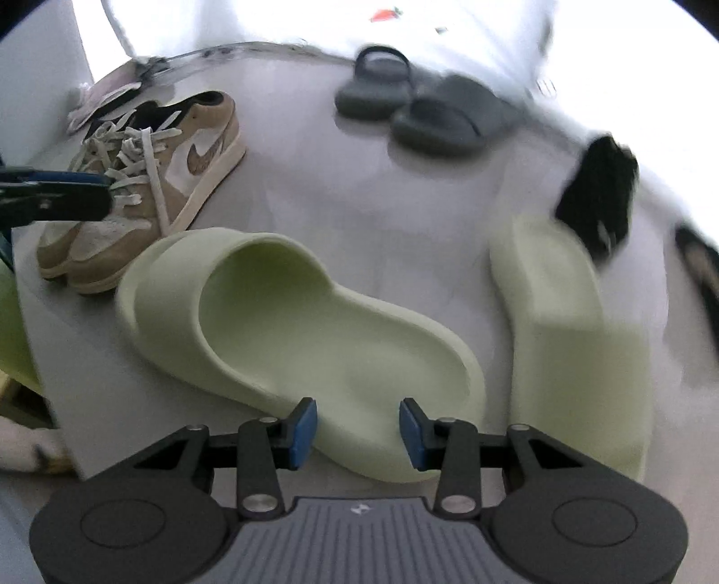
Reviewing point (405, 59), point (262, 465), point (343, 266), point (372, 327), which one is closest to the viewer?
point (262, 465)

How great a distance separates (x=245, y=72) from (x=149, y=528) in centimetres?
81.4

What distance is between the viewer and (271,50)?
0.64 m

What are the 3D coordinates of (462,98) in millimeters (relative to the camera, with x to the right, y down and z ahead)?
(131, -290, 335)

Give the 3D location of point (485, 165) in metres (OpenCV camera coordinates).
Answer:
(0.156, -0.202, 0.358)

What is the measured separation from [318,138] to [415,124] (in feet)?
0.40

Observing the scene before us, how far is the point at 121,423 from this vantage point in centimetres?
19.5

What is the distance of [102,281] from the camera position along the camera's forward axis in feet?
0.75

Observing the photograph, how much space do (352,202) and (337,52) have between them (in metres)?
0.56

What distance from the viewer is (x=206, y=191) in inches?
10.92

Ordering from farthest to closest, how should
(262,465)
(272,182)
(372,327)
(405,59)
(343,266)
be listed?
(405,59)
(272,182)
(343,266)
(372,327)
(262,465)

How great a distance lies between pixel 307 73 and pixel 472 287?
57.2cm

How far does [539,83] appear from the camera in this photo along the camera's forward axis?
1.266ft

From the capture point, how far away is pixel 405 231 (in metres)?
0.29

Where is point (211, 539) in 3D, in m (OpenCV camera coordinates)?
(-0.025, 0.036, 0.045)

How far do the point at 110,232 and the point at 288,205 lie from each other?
0.17m

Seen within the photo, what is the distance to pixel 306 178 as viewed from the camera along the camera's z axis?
32.9 centimetres

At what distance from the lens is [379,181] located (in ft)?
1.08

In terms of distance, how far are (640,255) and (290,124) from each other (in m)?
0.49

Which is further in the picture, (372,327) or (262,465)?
(372,327)

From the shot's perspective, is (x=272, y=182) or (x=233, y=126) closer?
(x=233, y=126)

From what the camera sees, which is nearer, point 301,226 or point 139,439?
point 139,439

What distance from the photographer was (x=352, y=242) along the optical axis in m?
0.28
